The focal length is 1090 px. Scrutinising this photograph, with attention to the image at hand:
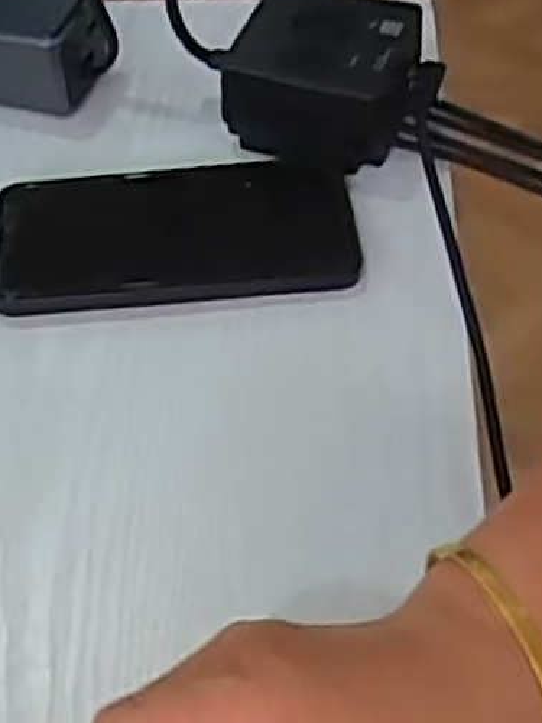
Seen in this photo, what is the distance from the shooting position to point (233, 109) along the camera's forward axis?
0.52 m

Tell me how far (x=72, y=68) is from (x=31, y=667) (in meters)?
0.30

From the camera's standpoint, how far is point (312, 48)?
0.50 metres

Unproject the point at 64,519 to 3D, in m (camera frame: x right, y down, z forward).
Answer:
(-0.075, 0.057, 0.400)

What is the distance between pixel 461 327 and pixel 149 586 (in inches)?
6.35

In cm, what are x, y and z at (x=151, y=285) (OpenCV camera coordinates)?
(-5.1, -3.2, 46.1)

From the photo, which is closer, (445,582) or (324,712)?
(324,712)

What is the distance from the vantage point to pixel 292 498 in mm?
407

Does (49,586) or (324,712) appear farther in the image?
(49,586)

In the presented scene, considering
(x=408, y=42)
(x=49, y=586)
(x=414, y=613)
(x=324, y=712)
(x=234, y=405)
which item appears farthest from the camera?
(x=408, y=42)

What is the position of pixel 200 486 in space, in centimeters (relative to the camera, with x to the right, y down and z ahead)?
(-2.7, 4.5, 41.0)

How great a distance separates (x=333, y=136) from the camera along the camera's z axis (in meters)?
0.51

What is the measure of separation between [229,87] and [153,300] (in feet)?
0.39

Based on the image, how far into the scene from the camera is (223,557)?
1.284 feet

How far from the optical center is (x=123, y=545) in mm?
393

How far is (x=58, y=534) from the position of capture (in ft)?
1.30

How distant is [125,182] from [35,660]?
0.741 ft

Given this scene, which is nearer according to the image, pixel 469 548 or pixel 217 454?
pixel 469 548

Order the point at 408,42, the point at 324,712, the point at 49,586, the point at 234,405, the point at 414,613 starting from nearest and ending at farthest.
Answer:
the point at 324,712 < the point at 414,613 < the point at 49,586 < the point at 234,405 < the point at 408,42

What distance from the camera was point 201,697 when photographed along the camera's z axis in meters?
0.28

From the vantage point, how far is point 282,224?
19.22 inches

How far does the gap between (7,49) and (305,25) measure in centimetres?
14.7
